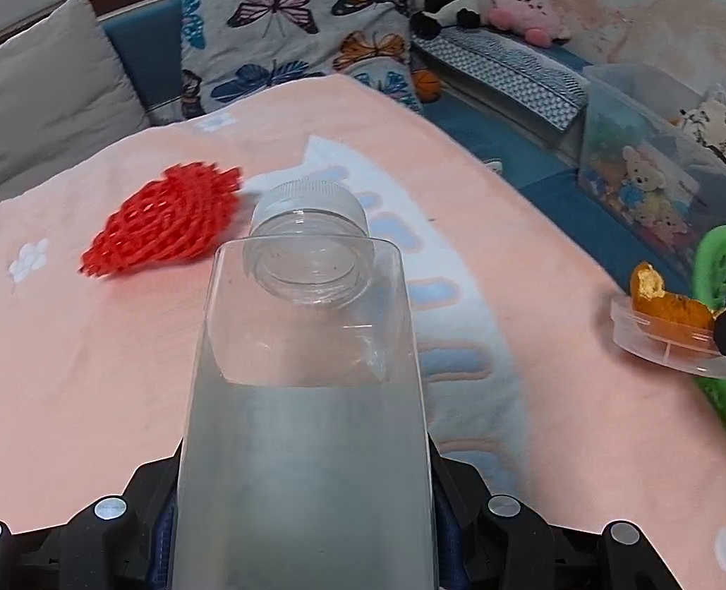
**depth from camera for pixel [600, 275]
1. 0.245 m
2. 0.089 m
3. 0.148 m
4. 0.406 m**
1.

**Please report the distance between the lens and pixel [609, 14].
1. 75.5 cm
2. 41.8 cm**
1.

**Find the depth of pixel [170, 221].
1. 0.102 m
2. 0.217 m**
2.

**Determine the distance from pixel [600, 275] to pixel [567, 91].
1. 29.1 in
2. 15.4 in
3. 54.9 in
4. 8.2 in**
1.

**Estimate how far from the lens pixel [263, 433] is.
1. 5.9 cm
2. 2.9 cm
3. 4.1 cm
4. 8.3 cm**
4.

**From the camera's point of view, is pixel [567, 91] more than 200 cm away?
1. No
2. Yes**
1.

